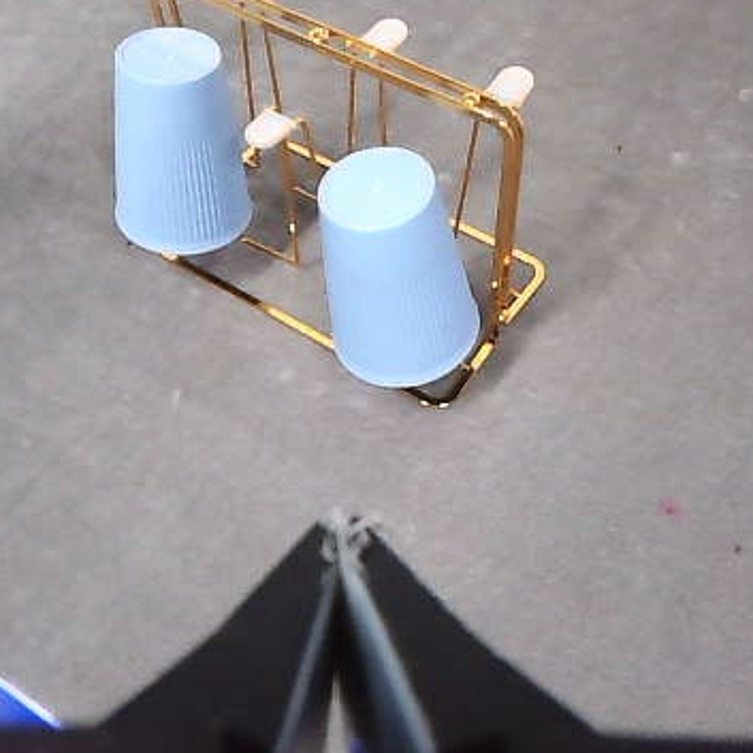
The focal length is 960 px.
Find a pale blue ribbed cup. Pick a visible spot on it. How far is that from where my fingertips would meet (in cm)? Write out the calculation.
Where the fingertips would meet: pixel (349, 545), depth ≈ 13.4 cm
Pale blue ribbed cup: pixel (184, 201), depth ≈ 51.3 cm
Ahead = object depth - fingertip depth = 51.3 - 13.4 = 37.9 cm
Right of the fingertips ≈ -8.8 cm
Down from the fingertips ≈ -11.0 cm
Distance = √(ahead² + right² + down²) = √(37.9² + (-8.8)² + (-11.0)²) = 40.4 cm
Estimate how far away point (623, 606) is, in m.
0.476
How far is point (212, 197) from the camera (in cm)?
51.8
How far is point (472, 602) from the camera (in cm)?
48.1
